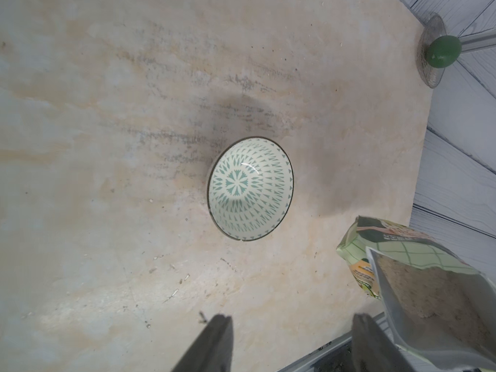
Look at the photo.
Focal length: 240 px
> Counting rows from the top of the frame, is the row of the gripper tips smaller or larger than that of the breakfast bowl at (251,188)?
Larger
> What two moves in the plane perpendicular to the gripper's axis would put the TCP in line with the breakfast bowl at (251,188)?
Left 4.5 centimeters, down 7.3 centimeters
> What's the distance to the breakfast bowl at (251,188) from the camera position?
~33.7 centimeters
